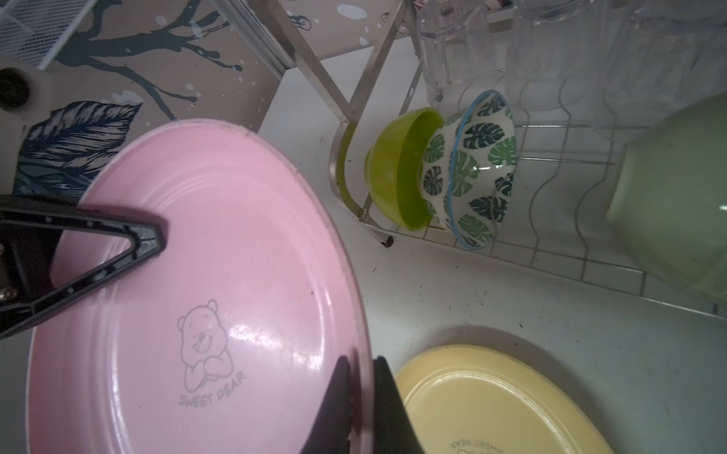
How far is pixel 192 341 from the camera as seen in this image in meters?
0.133

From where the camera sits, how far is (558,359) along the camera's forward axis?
0.228 m

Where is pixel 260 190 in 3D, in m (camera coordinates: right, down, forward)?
(-0.047, -0.014, 0.117)

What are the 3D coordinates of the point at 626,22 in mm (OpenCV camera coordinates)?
(184, -132, 178)

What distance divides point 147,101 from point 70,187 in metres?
0.202

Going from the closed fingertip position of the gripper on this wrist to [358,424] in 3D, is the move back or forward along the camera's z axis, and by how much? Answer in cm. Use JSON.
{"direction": "back", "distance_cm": 1.7}

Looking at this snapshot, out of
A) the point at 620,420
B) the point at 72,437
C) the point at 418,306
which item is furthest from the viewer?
the point at 418,306

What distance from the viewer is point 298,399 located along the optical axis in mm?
109

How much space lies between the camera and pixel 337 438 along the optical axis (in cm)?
6.0

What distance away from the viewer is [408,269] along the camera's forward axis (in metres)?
0.326

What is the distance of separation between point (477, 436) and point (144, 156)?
32.3 cm

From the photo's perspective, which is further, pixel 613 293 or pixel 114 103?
pixel 114 103

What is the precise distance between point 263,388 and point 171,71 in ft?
2.184

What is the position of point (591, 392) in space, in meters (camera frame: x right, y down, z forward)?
(0.190, 0.132, 0.211)

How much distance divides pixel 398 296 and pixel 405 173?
0.162m

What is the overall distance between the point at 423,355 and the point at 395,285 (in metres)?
0.088

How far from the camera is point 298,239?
112 millimetres

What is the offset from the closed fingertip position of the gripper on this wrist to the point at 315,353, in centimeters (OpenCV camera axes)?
(-1.9, 0.1, 1.4)

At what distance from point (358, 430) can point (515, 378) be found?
8.22 inches

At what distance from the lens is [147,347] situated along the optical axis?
14.2 cm

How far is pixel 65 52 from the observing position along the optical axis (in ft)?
1.388

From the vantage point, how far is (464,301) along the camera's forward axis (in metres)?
0.282

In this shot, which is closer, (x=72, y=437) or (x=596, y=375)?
(x=72, y=437)

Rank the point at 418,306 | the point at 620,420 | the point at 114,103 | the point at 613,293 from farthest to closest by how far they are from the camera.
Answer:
the point at 114,103 → the point at 418,306 → the point at 613,293 → the point at 620,420

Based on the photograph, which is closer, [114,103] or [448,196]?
[448,196]

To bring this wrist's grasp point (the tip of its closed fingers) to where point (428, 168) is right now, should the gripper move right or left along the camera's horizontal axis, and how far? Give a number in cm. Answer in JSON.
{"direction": "right", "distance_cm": 5.3}

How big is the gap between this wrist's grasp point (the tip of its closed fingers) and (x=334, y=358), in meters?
0.013
